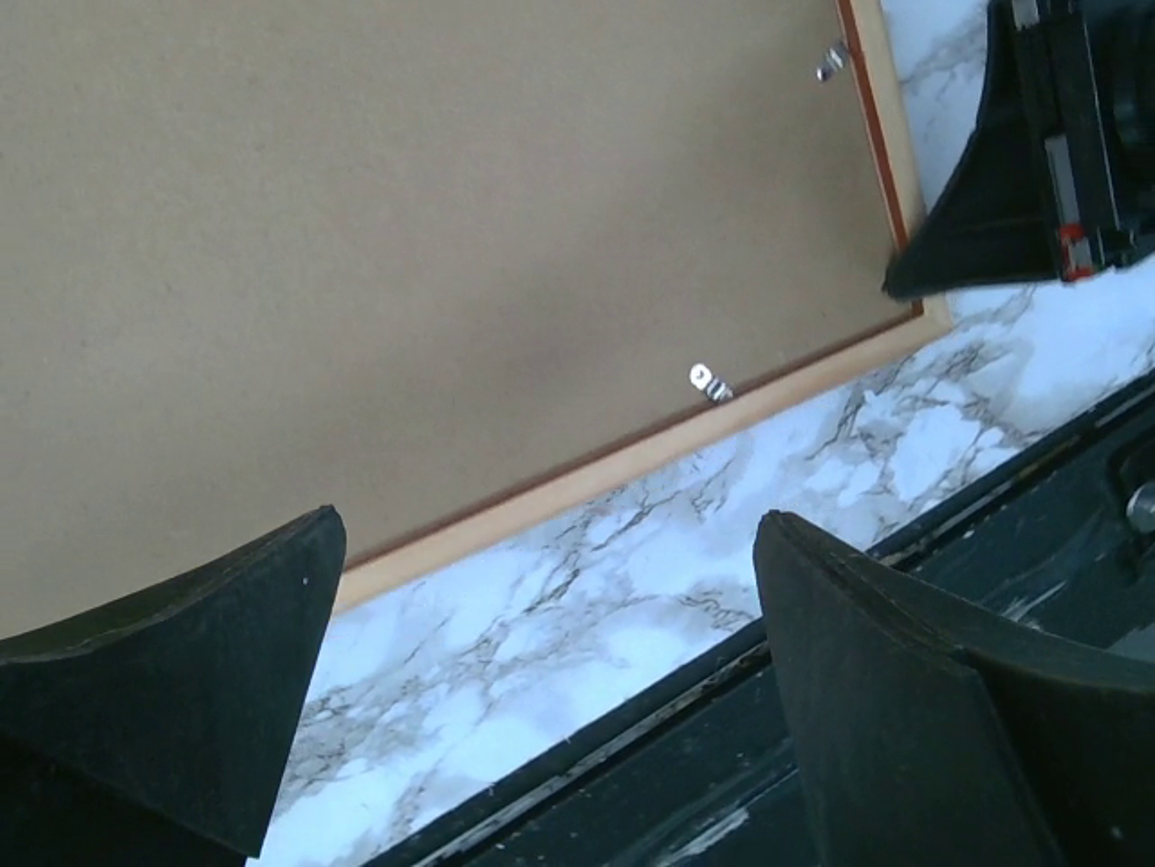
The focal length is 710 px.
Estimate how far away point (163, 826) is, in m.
0.085
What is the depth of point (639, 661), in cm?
33.3
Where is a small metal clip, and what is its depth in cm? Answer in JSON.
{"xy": [704, 380], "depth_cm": 31.6}
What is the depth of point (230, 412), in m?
0.266
